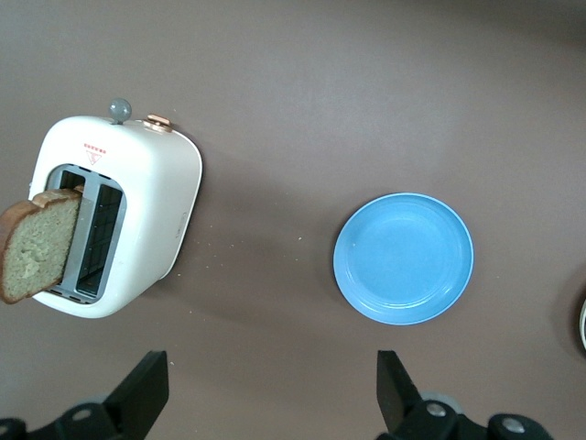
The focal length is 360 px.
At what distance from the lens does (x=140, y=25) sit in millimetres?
487

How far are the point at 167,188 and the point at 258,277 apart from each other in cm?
21.5

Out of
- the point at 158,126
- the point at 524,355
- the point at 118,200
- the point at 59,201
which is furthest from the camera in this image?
the point at 524,355

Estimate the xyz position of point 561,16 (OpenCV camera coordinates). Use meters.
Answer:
(0.346, -0.269, 0.460)

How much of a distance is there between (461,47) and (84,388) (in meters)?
0.804

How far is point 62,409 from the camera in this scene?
627 mm

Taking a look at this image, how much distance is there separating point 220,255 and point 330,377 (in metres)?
0.270

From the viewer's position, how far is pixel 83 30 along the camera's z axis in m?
0.492

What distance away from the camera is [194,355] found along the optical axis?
1.933 feet

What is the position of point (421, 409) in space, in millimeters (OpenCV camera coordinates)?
(38, 56, 106)

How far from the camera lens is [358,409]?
59.4cm

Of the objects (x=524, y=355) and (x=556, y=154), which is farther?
(x=524, y=355)

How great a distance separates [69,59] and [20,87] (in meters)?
0.086

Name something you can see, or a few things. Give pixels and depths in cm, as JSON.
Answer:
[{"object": "toaster", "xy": [137, 211], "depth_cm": 37.3}]

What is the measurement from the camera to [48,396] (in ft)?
2.044

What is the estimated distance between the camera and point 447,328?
55.6cm

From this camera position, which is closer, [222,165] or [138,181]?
[138,181]

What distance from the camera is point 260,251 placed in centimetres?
54.5
